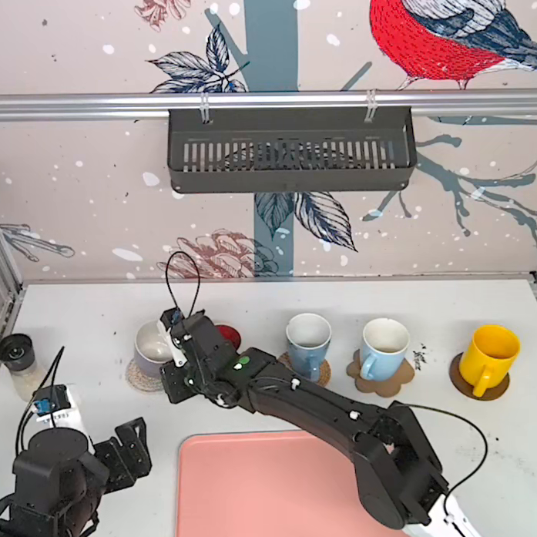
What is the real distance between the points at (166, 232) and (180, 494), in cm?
55.2
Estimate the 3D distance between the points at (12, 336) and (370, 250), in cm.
74.3
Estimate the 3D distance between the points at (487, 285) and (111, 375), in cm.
82.0
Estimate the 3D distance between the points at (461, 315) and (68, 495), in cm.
90.6
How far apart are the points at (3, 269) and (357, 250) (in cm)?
77.2
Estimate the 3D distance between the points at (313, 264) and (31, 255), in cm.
62.1
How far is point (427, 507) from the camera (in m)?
0.655
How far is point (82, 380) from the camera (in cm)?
107.7
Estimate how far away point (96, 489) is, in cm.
62.4
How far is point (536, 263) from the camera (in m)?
1.246
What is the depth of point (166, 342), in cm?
80.0
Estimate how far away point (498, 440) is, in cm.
98.5
